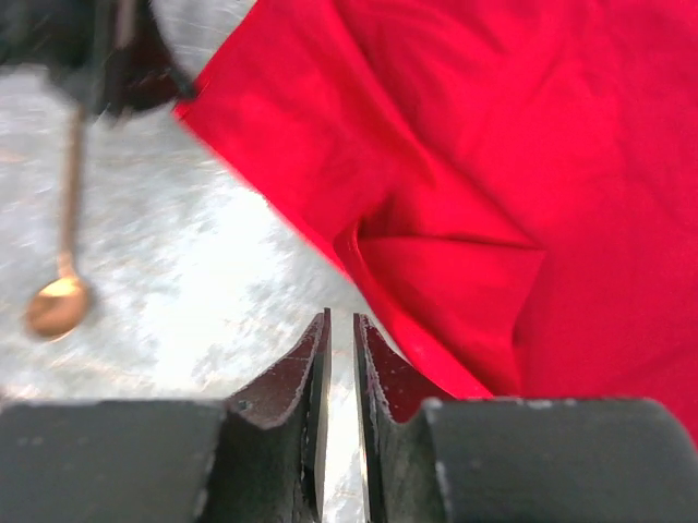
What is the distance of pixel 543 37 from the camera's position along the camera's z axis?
312 millimetres

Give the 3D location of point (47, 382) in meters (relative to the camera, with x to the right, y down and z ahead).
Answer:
(-0.251, 0.101, 0.354)

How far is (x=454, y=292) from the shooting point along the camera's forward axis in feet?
1.060

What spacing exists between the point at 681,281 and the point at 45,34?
429 mm

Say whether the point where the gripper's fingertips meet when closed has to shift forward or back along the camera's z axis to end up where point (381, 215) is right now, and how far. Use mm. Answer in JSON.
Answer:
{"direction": "forward", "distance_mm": 177}

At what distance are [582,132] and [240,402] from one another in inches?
13.03

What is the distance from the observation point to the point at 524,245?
32.0 centimetres

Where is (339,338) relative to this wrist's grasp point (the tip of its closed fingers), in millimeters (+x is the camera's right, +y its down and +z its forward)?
(-4, 39, 186)

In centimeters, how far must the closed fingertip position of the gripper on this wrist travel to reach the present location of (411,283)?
18.4

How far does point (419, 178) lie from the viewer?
0.323 metres

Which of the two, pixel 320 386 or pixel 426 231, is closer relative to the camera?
pixel 320 386

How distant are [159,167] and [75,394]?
20.3 centimetres

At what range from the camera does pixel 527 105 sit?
0.315 metres

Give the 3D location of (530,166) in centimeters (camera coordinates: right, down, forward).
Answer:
(13.7, -7.2, 31.7)

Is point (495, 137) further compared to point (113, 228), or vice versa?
point (113, 228)

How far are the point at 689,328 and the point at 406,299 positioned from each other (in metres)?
0.213

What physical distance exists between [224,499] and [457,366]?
295mm

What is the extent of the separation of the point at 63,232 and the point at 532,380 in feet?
1.286

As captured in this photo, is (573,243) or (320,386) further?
(573,243)

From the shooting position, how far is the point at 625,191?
12.34 inches

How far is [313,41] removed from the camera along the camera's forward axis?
1.065ft

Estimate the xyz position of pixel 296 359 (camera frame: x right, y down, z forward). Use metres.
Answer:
(-0.012, 0.023, 0.100)

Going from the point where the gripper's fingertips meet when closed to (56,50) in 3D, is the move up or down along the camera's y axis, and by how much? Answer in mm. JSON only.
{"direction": "up", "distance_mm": 128}

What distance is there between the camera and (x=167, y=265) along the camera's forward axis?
0.341m

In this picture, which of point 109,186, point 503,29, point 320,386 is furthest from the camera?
point 109,186

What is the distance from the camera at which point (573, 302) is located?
32.1cm

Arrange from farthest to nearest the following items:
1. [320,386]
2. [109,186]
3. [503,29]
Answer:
[109,186]
[503,29]
[320,386]
